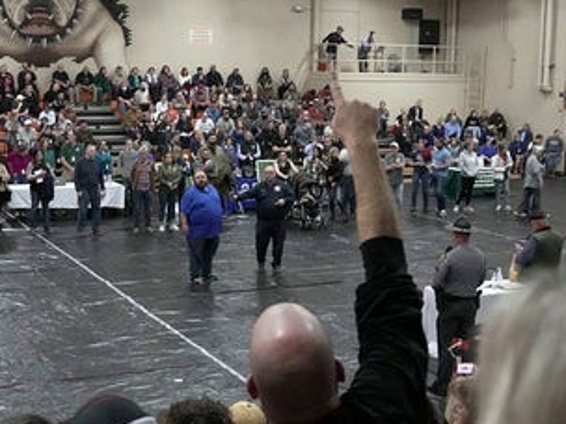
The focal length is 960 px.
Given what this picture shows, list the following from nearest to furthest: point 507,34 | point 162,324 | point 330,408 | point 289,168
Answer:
point 330,408 < point 162,324 < point 289,168 < point 507,34

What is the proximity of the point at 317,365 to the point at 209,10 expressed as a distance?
27.5 m

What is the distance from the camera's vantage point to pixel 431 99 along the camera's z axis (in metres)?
30.7

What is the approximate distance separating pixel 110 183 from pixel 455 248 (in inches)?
427

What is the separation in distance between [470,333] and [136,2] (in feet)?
69.3

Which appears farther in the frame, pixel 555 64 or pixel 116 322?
pixel 555 64

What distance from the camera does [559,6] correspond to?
91.0 ft

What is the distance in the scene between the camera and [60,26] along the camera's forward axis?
87.3 ft

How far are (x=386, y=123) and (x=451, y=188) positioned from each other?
8.97 meters

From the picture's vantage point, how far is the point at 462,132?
27328 mm

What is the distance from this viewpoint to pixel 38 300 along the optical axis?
11.7m

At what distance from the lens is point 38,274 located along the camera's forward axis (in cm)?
1319

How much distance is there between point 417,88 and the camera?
3033 cm

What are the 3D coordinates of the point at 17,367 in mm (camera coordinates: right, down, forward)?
(-2543, 1492, 9063)

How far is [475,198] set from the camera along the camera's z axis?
22.7 m

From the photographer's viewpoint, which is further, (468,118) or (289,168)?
(468,118)

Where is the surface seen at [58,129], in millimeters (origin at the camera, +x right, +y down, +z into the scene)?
(-5147, -1902, 21747)

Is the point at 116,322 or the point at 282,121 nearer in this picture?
the point at 116,322

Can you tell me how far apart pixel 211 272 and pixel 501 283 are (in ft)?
15.5

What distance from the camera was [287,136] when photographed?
24.6 m

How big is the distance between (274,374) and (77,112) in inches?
955

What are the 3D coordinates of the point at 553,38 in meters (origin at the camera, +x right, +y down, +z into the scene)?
(7.65, -4.94, 27.93)

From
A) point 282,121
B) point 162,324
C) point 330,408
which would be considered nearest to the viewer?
point 330,408
